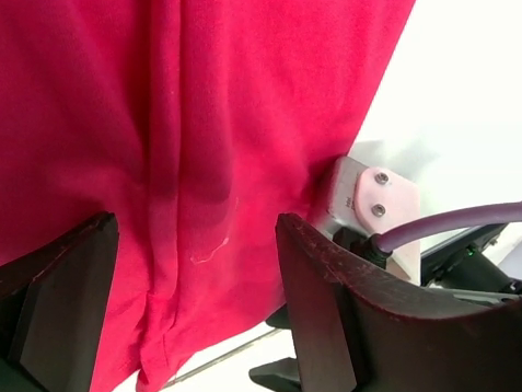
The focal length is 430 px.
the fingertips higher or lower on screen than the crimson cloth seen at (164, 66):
lower
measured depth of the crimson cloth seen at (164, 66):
12 cm
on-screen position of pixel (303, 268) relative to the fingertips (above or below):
below
